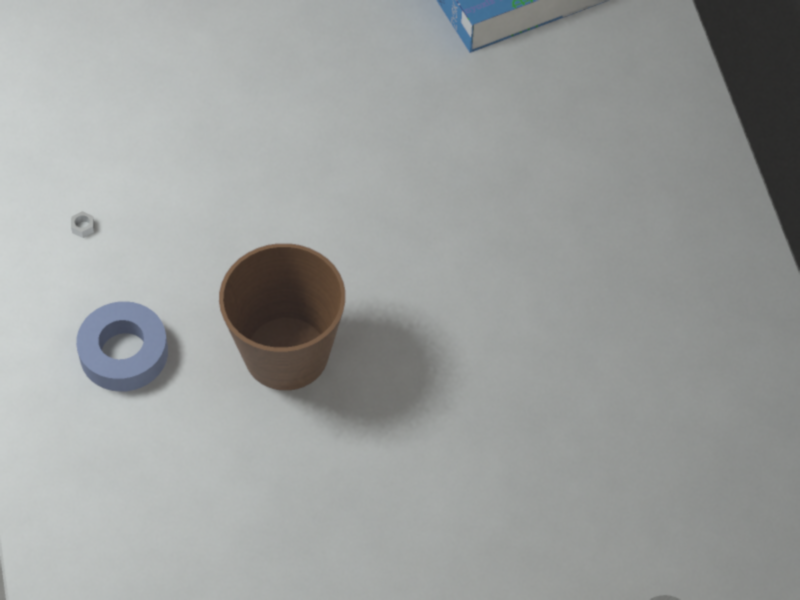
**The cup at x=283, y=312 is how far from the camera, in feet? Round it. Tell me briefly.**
About 5 feet.

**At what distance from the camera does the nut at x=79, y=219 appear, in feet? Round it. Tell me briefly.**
I'd estimate 5 feet.

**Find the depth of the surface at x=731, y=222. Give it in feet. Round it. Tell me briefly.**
Roughly 5 feet.

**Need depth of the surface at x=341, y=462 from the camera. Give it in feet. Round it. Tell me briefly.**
4 feet.

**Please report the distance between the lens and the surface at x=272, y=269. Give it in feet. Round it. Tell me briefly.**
Roughly 4 feet.

